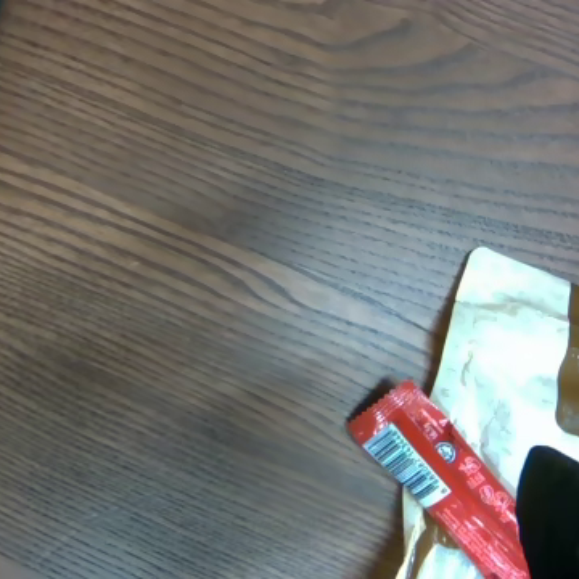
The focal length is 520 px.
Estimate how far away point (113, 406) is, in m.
0.222
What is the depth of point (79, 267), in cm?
22.6
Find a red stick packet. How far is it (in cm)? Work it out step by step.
Position in the image: (435, 475)
Opposite edges: (425, 512), (480, 460)
Size in the image = √((480 - 425)² + (512 - 460)²) = 76 px
True size ≈ 2.9 cm
Depth = focal length · true size / size in the image = 520 · 2.9 / 76 = 19.8 cm
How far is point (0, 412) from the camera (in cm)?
22.4
